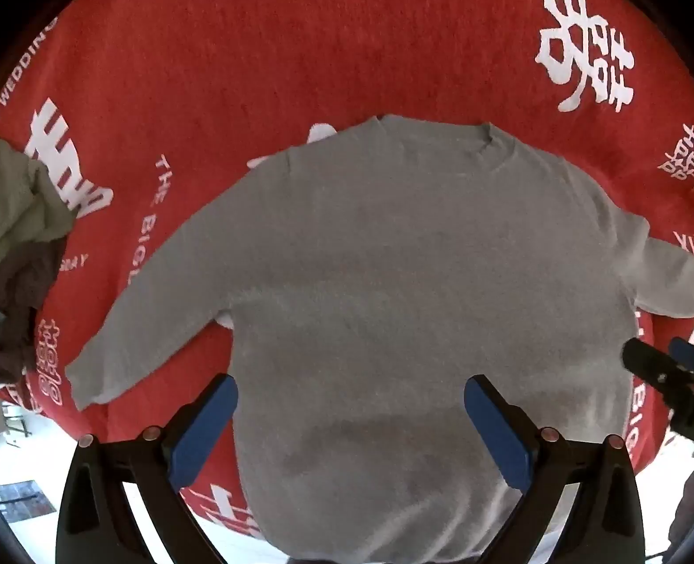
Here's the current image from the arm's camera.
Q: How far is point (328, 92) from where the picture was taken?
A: About 26.5 centimetres
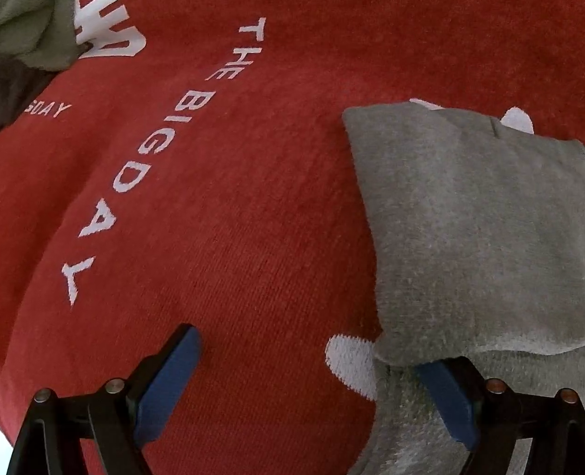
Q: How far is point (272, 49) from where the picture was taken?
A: About 23.6 centimetres
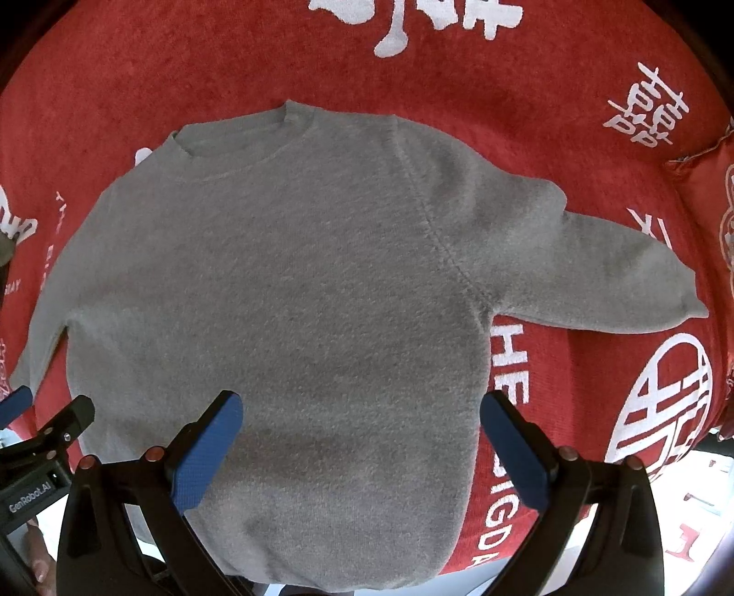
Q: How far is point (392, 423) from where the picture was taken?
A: About 16.5 centimetres
